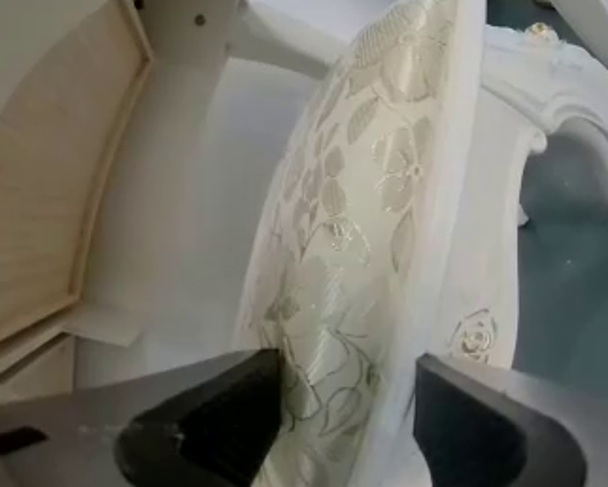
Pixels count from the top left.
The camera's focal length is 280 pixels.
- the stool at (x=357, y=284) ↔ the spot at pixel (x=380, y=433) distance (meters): 0.050
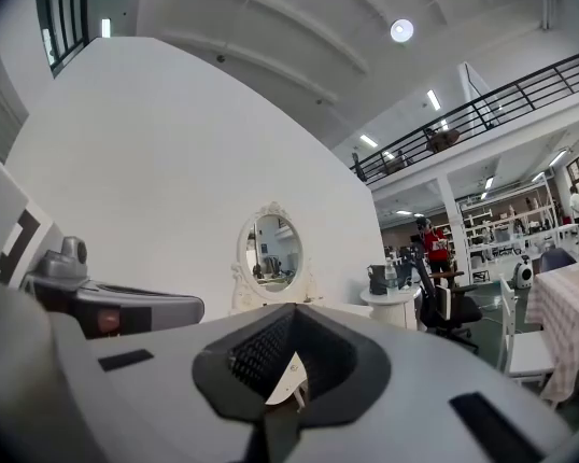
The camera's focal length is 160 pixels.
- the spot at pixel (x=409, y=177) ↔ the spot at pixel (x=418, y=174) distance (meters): 0.196
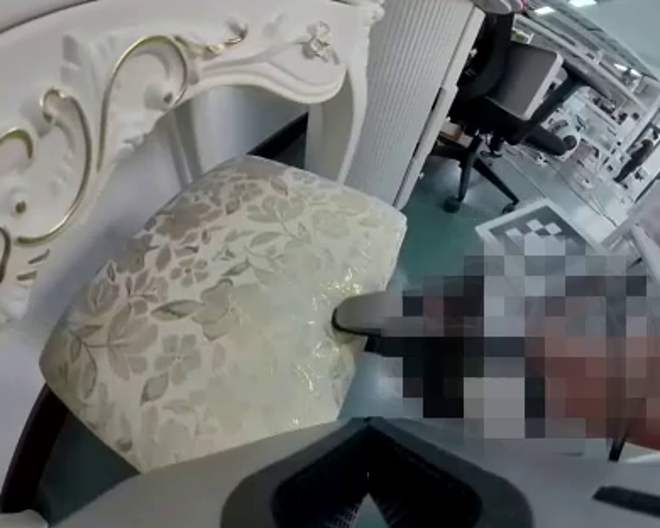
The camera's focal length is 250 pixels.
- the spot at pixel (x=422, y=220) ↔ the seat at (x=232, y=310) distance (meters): 0.897
